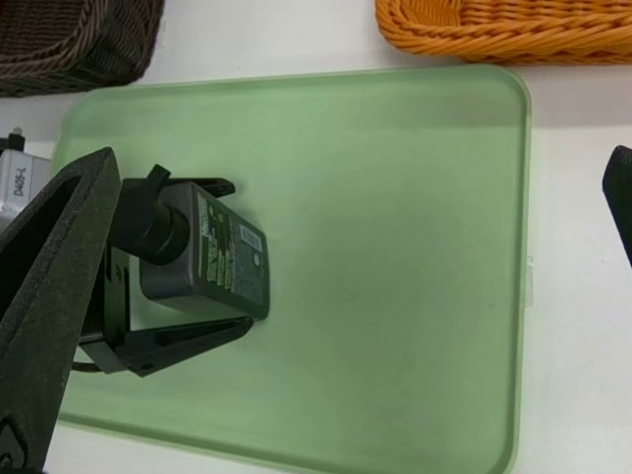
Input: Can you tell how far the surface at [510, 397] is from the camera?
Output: 364 mm
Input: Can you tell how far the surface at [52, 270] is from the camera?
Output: 86 mm
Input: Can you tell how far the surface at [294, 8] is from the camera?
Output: 507 mm
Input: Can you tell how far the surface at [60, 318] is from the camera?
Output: 89 mm
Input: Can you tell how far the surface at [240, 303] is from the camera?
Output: 394 mm
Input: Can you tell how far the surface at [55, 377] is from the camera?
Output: 88 mm
